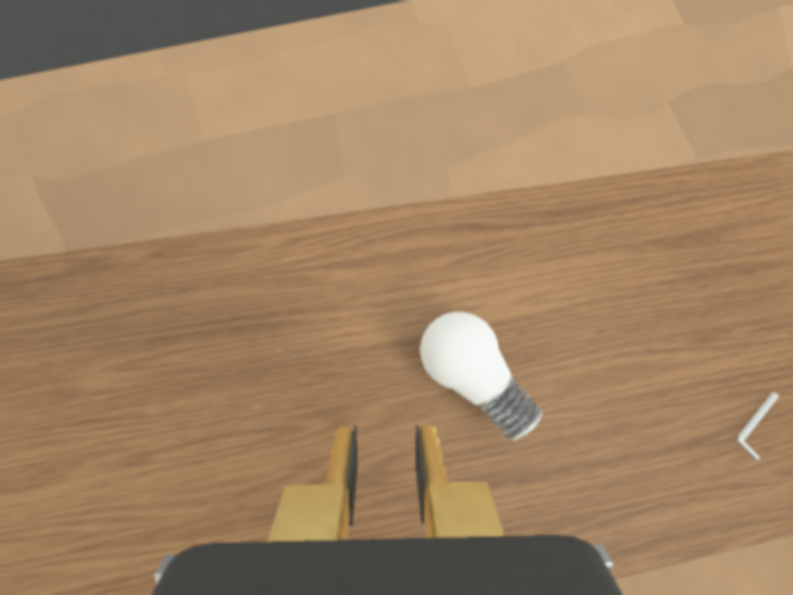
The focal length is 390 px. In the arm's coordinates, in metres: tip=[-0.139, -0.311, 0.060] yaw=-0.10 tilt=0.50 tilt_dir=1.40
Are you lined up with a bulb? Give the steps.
Bulb: at (477, 372)
Spot straight below the gripper: (380, 421)
Gap right in the image: about 0.048 m
Gap up in the image: about 0.028 m
Image right, in the arm's axes = (cos(yaw), sin(yaw)) = (cos(-0.10), sin(-0.10)) = (0.995, -0.100)
Image up, in the arm's axes = (-sin(yaw), cos(yaw)) = (0.100, 0.995)
Move = gap right * image right + gap up * image up = 0.048 * (0.995, -0.100) + 0.028 * (0.100, 0.995) = (0.051, 0.023) m
Target = tip + move = (-0.139, -0.311) + (0.051, 0.023) = (-0.088, -0.288) m
Length of the move = sqrt(0.051^2 + 0.023^2) = 0.056 m
Lined up (within 0.02 m)? 0.056 >= 0.02, so no
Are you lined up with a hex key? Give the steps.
Hex key: at (753, 423)
Spot straight below the gripper: (380, 421)
Gap right in the image: about 0.228 m
Gap up in the image: about -0.004 m
Image right, in the arm's axes = (cos(yaw), sin(yaw)) = (cos(-0.10), sin(-0.10)) = (0.995, -0.100)
Image up, in the arm's axes = (-sin(yaw), cos(yaw)) = (0.100, 0.995)
Move = gap right * image right + gap up * image up = 0.228 * (0.995, -0.100) + (-0.004) * (0.100, 0.995) = (0.226, -0.027) m
Target = tip + move = (-0.139, -0.311) + (0.226, -0.027) = (0.087, -0.338) m
Length of the move = sqrt(0.226^2 + (-0.027)^2) = 0.228 m
Lined up (within 0.02 m)? 0.228 >= 0.02, so no
